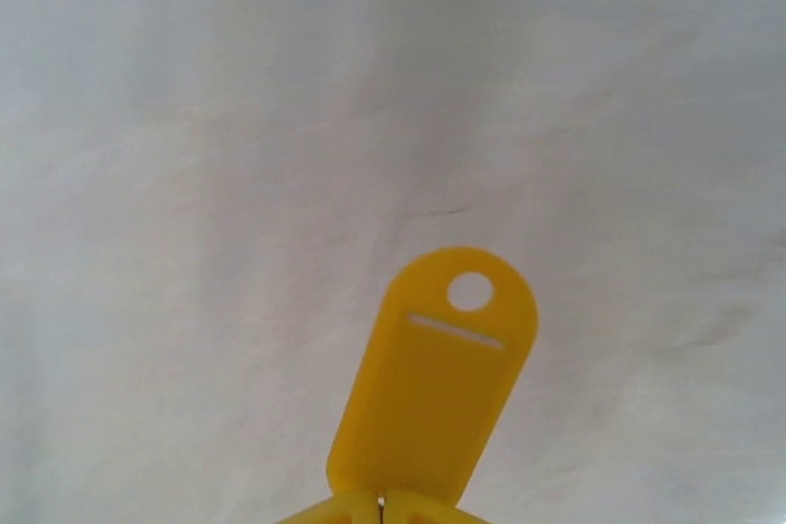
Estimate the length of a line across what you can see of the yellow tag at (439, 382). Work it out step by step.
Physical size ~ 2.3 cm
Endpoints: (363, 356), (503, 404)
Apparent size = sqrt((503 - 363)**2 + (404 - 356)**2) = 148 px
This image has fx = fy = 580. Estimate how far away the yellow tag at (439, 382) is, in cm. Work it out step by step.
Depth = focal length * physical size / apparent size = 580 * 2.3 / 148 = 9.0 cm
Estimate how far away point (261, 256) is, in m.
0.173
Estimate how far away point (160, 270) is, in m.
0.196
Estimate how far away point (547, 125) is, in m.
0.127
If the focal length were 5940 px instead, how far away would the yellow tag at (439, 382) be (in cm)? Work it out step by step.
Depth = focal length * physical size / apparent size = 5940 * 2.3 / 148 = 92.3 cm
